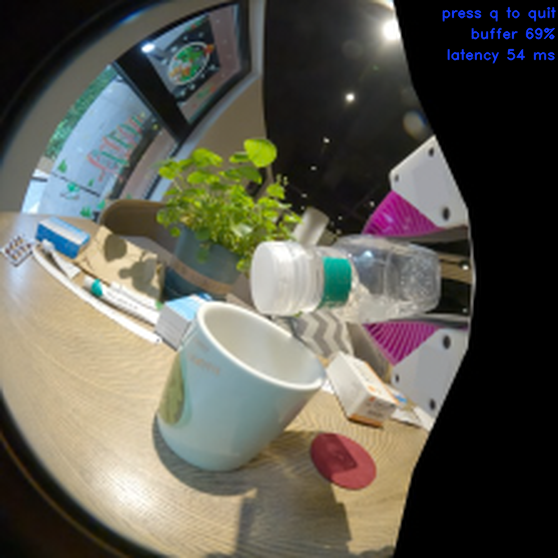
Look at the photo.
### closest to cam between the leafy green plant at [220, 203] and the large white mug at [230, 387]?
The large white mug.

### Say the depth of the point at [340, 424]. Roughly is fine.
23 cm.

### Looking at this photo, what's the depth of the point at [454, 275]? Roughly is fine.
333 cm.

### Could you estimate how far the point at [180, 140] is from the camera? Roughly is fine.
132 cm.

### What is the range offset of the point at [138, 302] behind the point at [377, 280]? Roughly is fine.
13 cm.

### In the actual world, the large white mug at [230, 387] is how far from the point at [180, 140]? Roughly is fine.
183 cm.

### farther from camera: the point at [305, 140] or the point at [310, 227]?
The point at [310, 227].

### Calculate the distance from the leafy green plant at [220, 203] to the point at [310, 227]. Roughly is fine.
504 cm.

